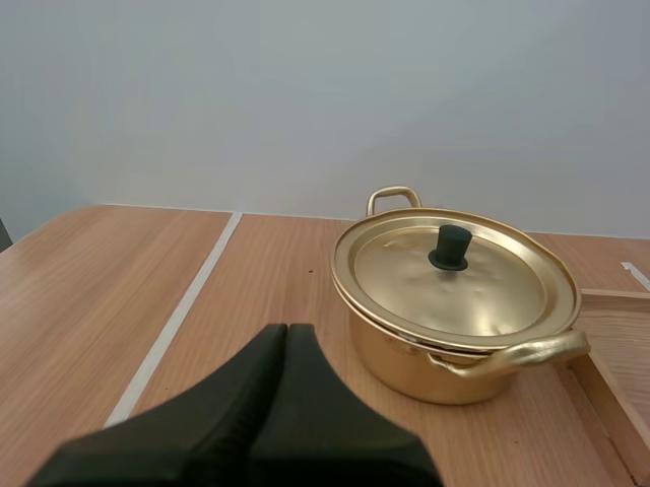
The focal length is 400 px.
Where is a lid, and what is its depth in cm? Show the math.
Position in the image: (450, 279)
Edges: (333, 258), (579, 302)
Apparent size = √((579 − 333)² + (302 − 258)²) = 250 px
Physical size ≈ 16.4 cm
Distance = focal length × physical size / apparent size = 400 × 16.4 / 250 = 26.2 cm
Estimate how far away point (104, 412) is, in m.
0.251
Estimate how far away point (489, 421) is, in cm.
25.6
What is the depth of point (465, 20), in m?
0.373
